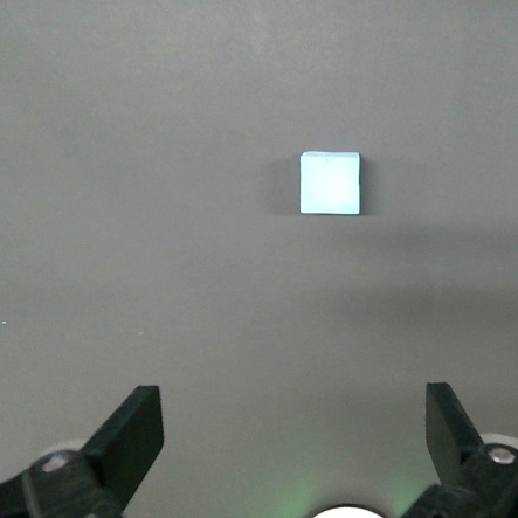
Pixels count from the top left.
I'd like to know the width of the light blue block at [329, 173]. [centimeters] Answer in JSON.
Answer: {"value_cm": 6.2}
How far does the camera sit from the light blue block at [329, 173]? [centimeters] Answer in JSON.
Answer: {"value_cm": 47.7}
